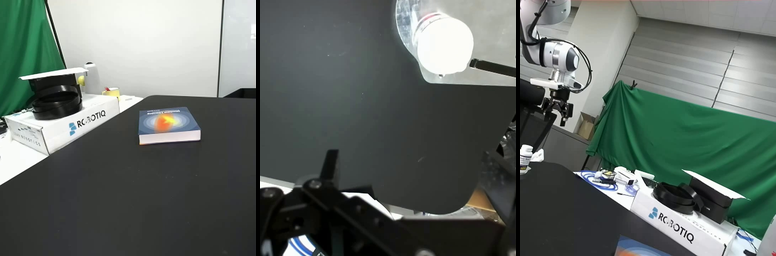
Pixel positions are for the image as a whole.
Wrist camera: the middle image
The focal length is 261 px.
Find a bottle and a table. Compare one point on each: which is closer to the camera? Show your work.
Bottle: pixel (446, 44), depth ≈ 24.7 cm
Table: pixel (276, 88), depth ≈ 40.9 cm
Compare the depths: 24.7 < 40.9
Answer: bottle
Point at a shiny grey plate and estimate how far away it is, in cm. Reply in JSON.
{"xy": [503, 31], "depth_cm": 32.1}
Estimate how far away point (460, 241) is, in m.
0.09
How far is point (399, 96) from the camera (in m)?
0.39
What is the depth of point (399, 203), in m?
0.49
